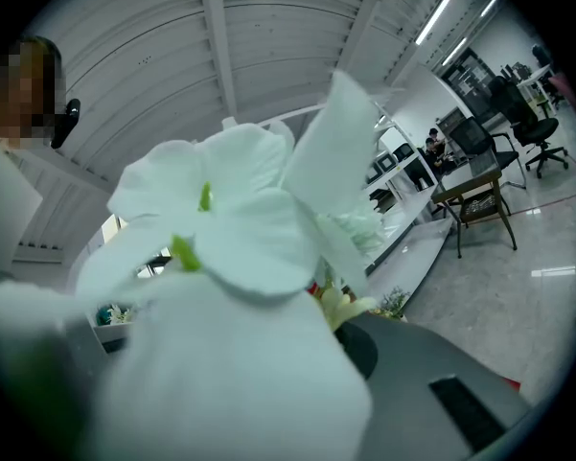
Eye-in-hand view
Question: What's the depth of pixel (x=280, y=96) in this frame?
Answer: Its depth is about 165.9 cm.

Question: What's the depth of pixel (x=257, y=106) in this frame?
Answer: Its depth is about 160.9 cm.

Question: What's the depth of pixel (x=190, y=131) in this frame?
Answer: Its depth is about 144.3 cm.

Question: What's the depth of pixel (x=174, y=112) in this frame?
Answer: Its depth is about 109.0 cm.

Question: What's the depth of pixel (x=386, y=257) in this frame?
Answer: Its depth is about 155.7 cm.

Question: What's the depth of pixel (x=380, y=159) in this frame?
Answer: Its depth is about 129.9 cm.

